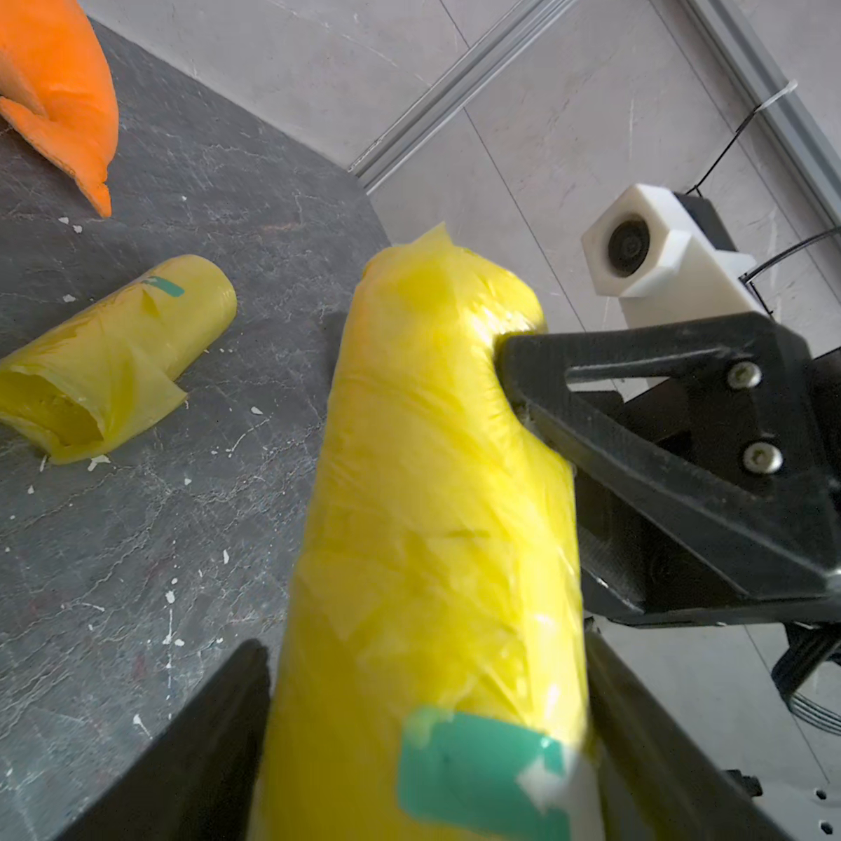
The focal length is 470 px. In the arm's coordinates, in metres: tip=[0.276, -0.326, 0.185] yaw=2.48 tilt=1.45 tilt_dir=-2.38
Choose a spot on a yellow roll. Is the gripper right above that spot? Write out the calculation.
Yellow roll: at (83, 390)
Going straight down, the gripper lands at: (37, 825)
Error right in the picture ≈ -0.075 m (measured in the arm's xy plane; from this camera angle, the point appears right of the landing spot)
Error up in the picture ≈ 0.110 m
Picture right, in the arm's axes = (cos(yaw), sin(yaw)) = (cos(2.48), sin(2.48)) = (-0.789, 0.614)
Picture up, in the arm's axes = (-sin(yaw), cos(yaw)) = (-0.614, -0.789)
Move = error right * picture right + error up * picture up = -0.075 * (-0.789, 0.614) + 0.110 * (-0.614, -0.789) = (-0.008, -0.133) m
New position = tip + move = (0.276, -0.326) + (-0.008, -0.133) = (0.268, -0.459) m
Length of the move = sqrt((-0.008)^2 + (-0.133)^2) = 0.133 m
Lined up (within 0.02 m)? 0.133 >= 0.02, so no
